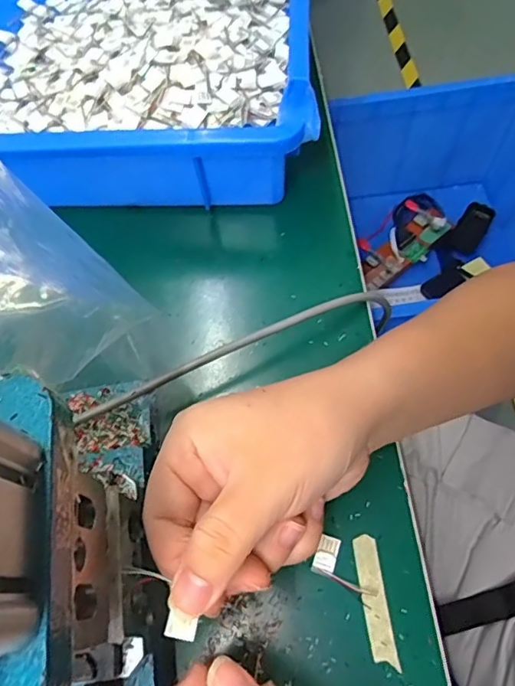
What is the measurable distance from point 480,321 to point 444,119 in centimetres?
72.0

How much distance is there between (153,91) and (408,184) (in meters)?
0.74

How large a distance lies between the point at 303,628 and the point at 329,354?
161 mm

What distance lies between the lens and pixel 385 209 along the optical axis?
1087mm

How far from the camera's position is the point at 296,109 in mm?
346

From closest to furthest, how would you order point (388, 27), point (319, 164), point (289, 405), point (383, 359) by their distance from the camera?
1. point (289, 405)
2. point (383, 359)
3. point (319, 164)
4. point (388, 27)

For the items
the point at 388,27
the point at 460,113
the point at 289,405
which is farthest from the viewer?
the point at 388,27

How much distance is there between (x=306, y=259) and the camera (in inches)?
16.21

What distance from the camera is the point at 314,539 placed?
0.24 metres

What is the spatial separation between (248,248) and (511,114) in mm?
719

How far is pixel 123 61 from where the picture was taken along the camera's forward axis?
0.43m

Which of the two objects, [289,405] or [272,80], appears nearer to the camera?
[289,405]

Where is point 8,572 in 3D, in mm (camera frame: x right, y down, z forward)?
(-58, 53, 121)

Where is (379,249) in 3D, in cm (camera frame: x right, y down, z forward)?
(22.1, -16.9, 94.4)

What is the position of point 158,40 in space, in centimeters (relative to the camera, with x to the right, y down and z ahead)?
(-8.1, -24.6, 42.5)

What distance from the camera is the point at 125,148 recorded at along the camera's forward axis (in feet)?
1.08

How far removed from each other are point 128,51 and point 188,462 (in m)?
0.36

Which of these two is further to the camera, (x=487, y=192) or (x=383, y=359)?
(x=487, y=192)

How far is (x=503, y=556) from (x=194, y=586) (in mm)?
356

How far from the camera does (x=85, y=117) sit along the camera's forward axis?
0.42 metres

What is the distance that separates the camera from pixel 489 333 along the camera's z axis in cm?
30.4

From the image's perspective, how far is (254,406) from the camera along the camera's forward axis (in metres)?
0.23

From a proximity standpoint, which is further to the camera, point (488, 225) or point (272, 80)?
point (488, 225)
